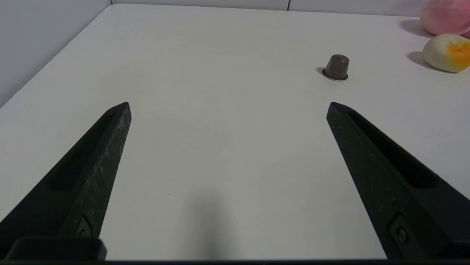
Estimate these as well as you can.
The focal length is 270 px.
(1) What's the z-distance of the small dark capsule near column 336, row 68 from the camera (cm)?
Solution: Close to 37.6 centimeters.
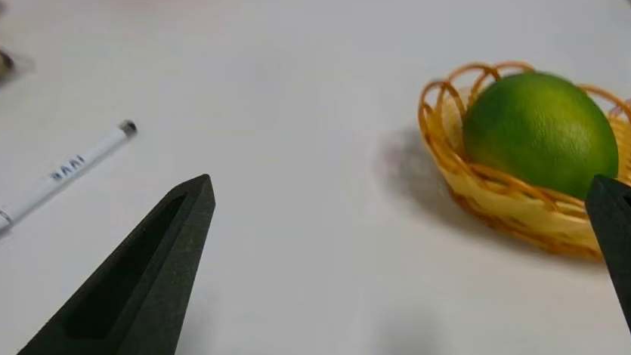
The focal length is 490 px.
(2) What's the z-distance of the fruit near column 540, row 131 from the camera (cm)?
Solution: Close to 23.3 centimeters.
